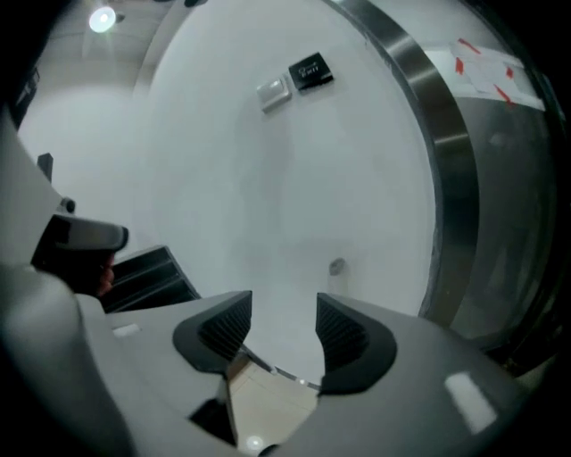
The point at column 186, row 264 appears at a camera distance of 81 cm.
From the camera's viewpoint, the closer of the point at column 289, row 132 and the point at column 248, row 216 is the point at column 289, row 132.
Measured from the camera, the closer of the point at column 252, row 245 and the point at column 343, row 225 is the point at column 343, row 225.
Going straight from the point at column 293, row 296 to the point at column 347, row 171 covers 35 cm.
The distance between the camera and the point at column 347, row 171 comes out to 23 cm.
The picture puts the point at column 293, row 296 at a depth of 37 cm.
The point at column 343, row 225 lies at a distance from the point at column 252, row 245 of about 27 cm.
